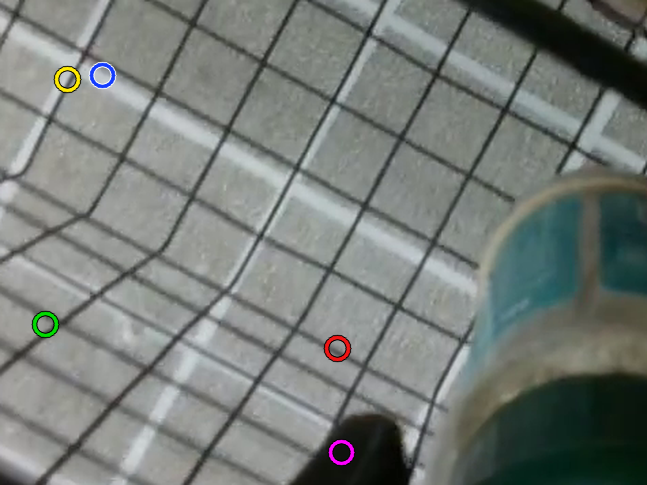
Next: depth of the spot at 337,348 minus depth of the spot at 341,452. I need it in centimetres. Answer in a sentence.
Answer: The spot at 337,348 is farther by 17.9 centimeters.
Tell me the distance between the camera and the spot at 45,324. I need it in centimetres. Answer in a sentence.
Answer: It's about 30.3 centimeters away.
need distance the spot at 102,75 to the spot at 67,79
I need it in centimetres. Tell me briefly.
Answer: Around 0.8 centimeters.
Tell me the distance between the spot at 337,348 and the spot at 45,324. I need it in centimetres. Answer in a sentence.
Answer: The distance is about 6.7 centimeters.
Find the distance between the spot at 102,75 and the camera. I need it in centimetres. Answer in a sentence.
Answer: It's 28.9 centimeters away.
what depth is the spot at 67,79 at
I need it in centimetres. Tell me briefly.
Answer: 29.1 centimeters, roughly.
